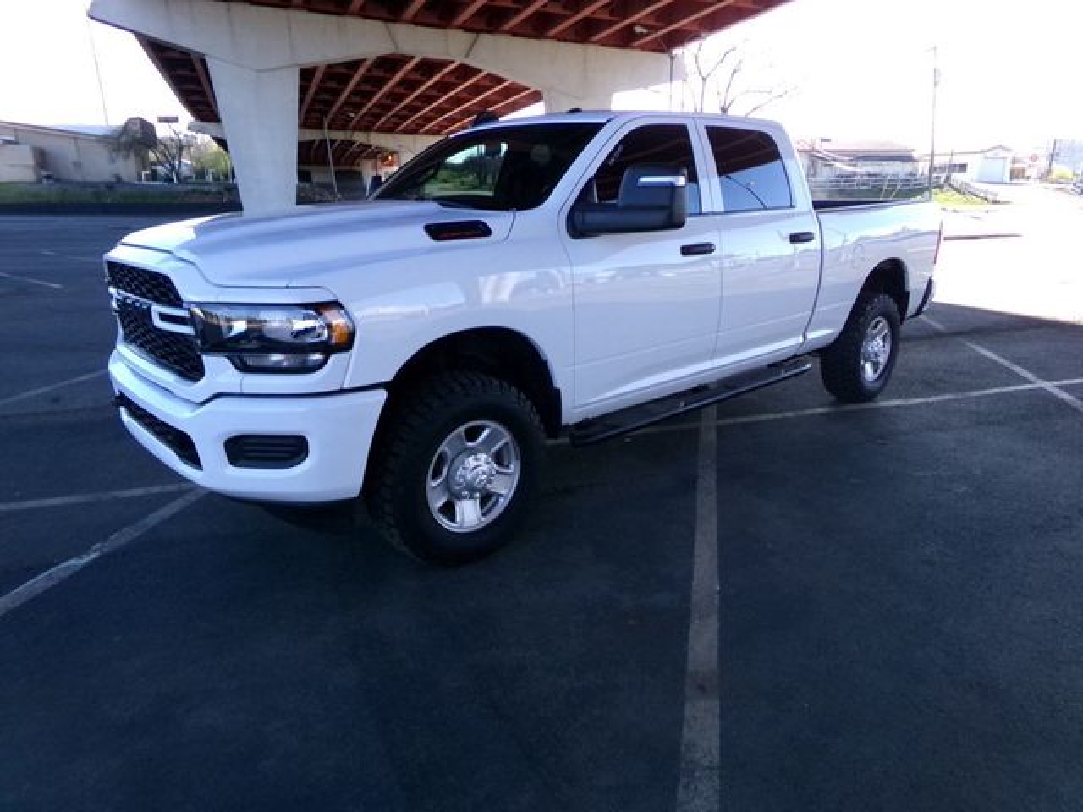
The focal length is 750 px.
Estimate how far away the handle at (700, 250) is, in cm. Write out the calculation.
Endpoints: (680, 251), (715, 247)
True size ≈ 19.0 cm
Size in pixels = √((715 − 680)² + (251 − 247)²) = 35 px
Depth = focal length × true size / size in pixels = 750 × 19.0 / 35 = 407.1 cm
